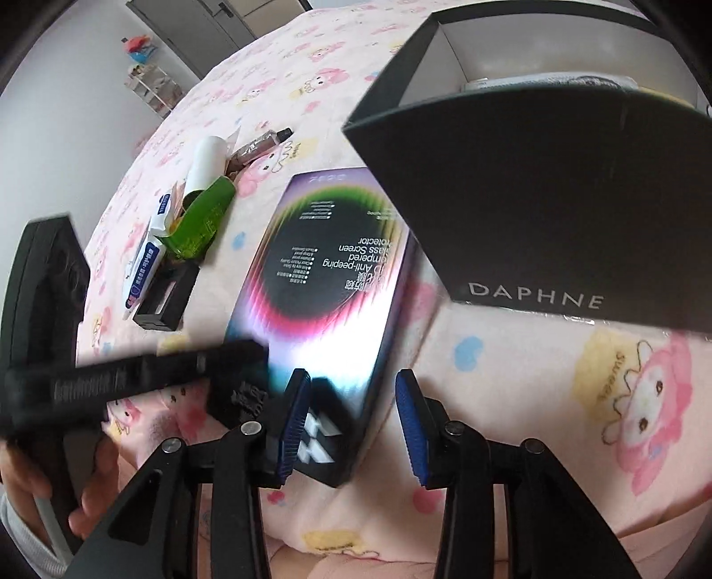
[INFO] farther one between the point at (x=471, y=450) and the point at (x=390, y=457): point at (x=390, y=457)
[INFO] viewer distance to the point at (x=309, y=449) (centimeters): 11.8
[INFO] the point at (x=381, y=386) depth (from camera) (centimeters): 13.2
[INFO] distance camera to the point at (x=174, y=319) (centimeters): 20.7
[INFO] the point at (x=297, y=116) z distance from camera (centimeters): 27.6
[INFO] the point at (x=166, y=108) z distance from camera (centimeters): 152.1
